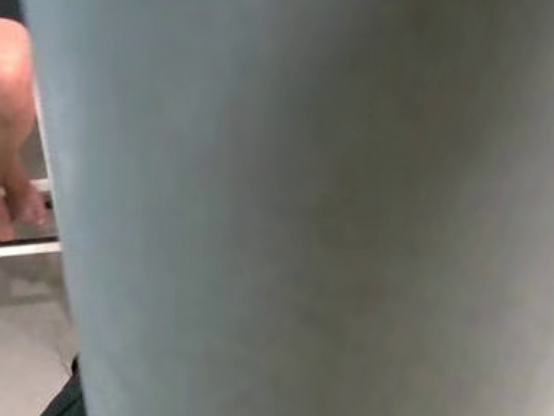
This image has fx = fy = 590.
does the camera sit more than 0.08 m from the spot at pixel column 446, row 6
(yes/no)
No
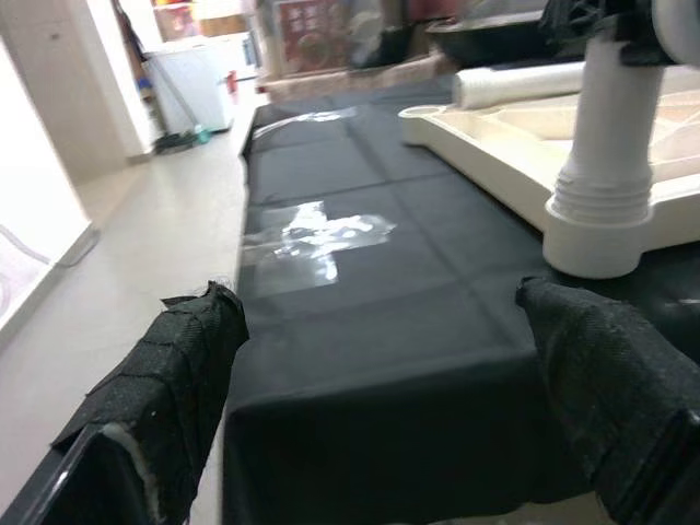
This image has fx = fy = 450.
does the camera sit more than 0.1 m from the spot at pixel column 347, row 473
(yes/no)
Yes
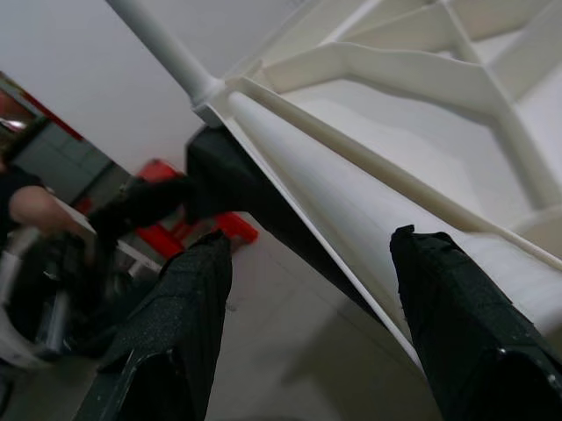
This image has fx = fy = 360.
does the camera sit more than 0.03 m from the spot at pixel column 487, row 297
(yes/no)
Yes
